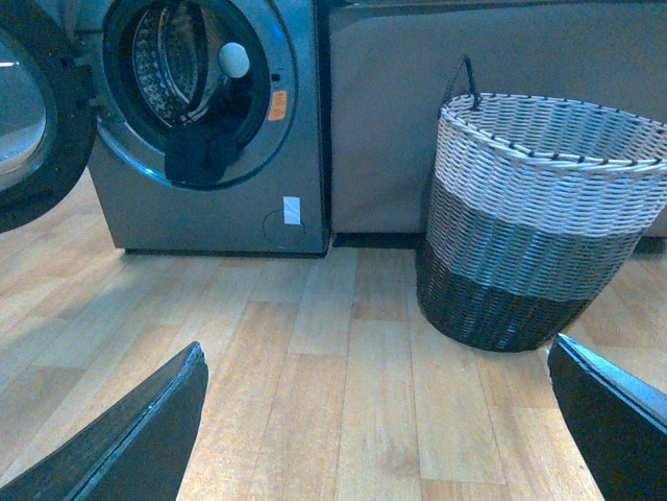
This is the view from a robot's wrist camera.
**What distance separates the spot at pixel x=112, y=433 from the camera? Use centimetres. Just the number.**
7.1

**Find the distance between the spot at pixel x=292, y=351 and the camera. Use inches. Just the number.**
33.9

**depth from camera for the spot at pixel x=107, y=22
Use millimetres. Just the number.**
888

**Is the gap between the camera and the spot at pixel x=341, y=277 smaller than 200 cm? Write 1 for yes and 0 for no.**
1

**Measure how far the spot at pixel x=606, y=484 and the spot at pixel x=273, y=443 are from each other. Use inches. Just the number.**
25.7

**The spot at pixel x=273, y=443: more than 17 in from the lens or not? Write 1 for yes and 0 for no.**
1

